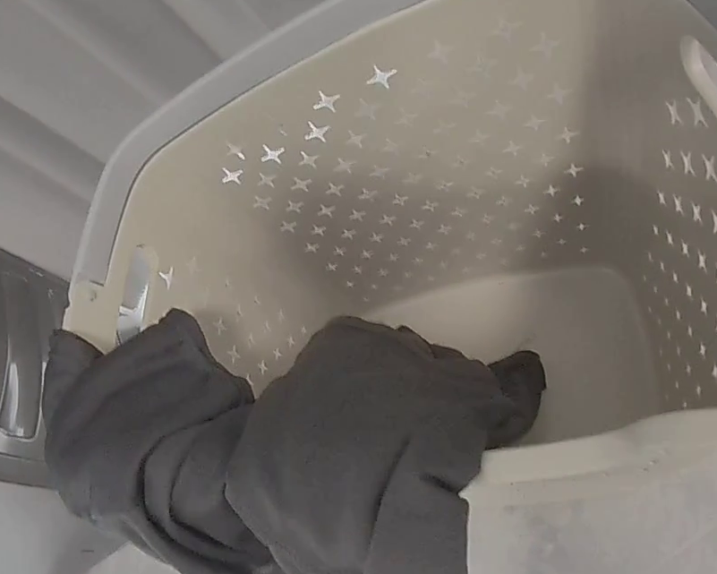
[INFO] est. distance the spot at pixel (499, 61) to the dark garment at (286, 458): 267 mm
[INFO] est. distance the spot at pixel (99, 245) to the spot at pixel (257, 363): 185 mm
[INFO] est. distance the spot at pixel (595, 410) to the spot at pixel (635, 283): 125 mm
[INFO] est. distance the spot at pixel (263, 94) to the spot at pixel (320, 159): 74 mm
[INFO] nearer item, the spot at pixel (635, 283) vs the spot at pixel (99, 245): the spot at pixel (99, 245)
